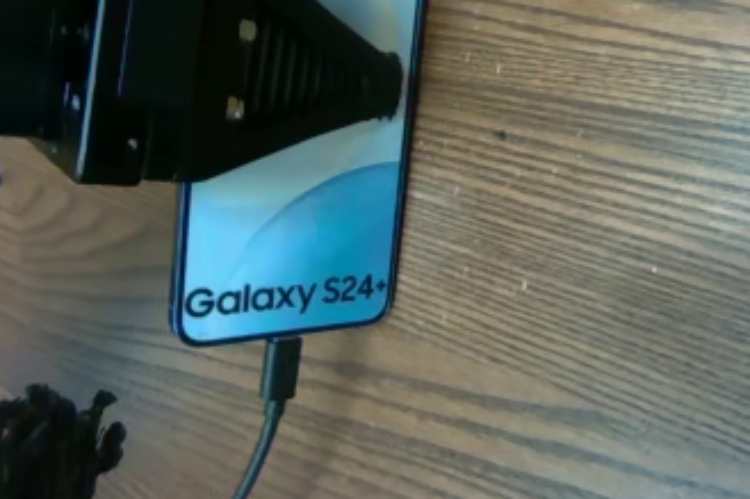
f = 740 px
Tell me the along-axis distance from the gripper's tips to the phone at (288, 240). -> 13.0 cm.
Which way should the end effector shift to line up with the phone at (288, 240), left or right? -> Left.
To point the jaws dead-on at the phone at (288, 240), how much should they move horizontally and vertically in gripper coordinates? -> Left 5.4 cm / down 4.9 cm.
